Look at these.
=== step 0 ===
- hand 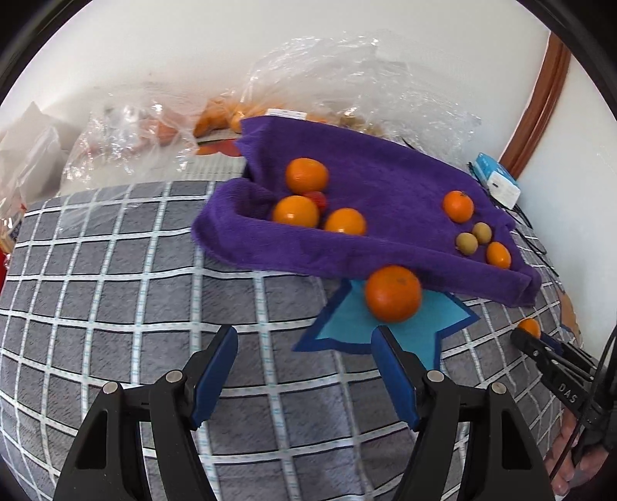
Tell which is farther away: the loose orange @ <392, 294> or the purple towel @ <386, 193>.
The purple towel

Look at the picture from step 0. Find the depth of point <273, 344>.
13.5 cm

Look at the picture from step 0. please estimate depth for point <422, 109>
30.3 cm

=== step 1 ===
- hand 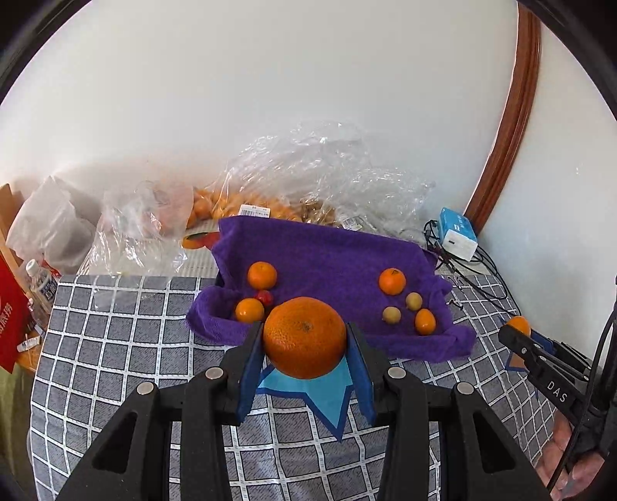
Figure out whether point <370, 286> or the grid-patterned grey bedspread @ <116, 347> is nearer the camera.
The grid-patterned grey bedspread @ <116, 347>

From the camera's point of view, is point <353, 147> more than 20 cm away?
Yes

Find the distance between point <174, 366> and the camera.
21.4 cm

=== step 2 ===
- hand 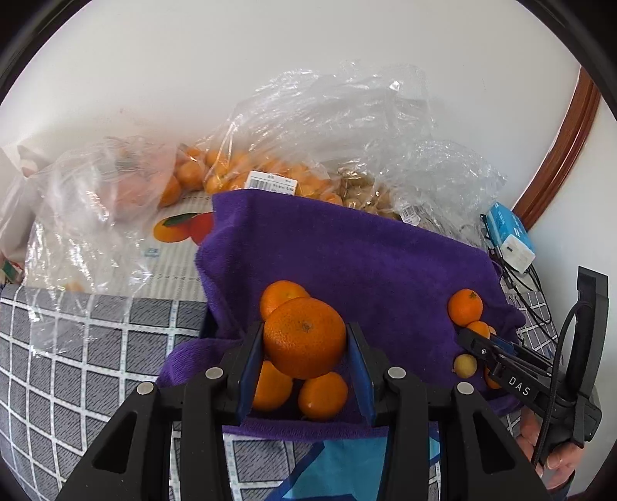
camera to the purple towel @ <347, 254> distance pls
24.2 cm

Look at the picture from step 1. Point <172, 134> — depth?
35.7 cm

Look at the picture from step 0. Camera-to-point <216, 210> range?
14.6 cm

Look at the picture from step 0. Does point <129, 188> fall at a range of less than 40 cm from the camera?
Yes

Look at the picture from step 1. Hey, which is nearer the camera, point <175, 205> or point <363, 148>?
Point <175, 205>

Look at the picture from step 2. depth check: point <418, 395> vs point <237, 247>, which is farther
Point <237, 247>

